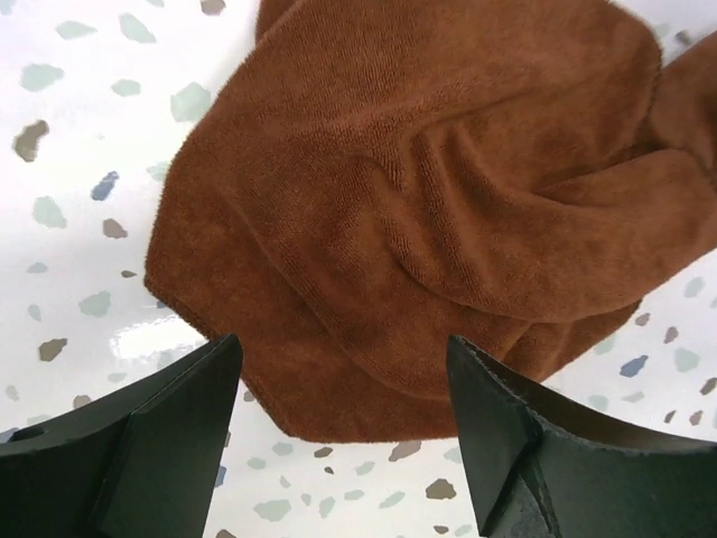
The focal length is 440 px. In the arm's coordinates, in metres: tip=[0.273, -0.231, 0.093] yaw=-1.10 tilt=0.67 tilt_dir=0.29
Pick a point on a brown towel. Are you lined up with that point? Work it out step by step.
Brown towel: pixel (415, 173)
Spot straight below the gripper: (328, 302)
Gap right in the picture ≈ 0.039 m
Gap up in the picture ≈ 0.059 m
Picture right, in the arm's axes = (cos(yaw), sin(yaw)) = (cos(-1.10), sin(-1.10)) = (0.454, -0.891)
Picture up, in the arm's axes = (-sin(yaw), cos(yaw)) = (0.891, 0.454)
Move = gap right × picture right + gap up × picture up = 0.039 × (0.454, -0.891) + 0.059 × (0.891, 0.454) = (0.070, -0.008) m
New position = tip + move = (0.273, -0.231) + (0.070, -0.008) = (0.343, -0.239) m
Distance to move = √(0.070² + (-0.008)²) = 0.070 m
Lined up (within 0.02 m)? 0.070 ≥ 0.02, so no
